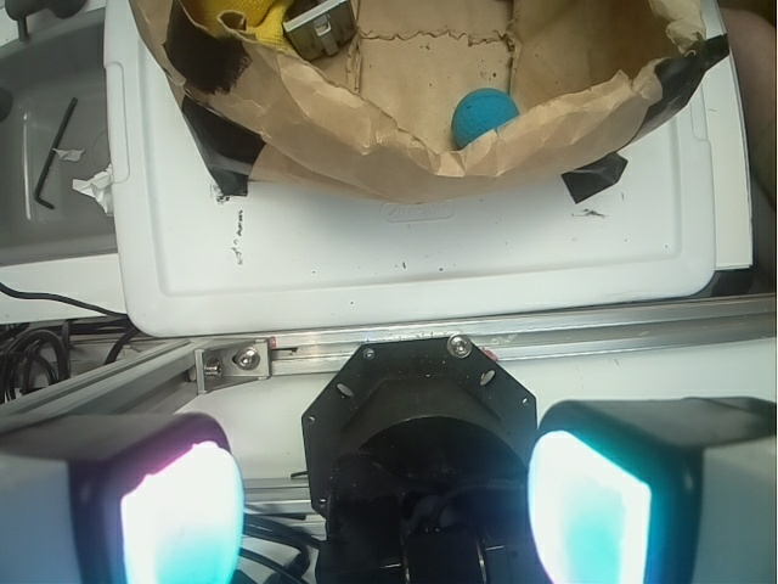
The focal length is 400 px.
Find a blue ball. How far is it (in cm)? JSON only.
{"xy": [484, 113], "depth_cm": 23.4}
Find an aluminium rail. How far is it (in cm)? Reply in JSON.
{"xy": [511, 333], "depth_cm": 26.8}
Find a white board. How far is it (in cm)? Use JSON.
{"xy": [426, 254], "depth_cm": 27.1}
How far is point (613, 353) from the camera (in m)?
0.264
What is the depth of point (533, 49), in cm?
25.7
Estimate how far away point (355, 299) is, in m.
0.275
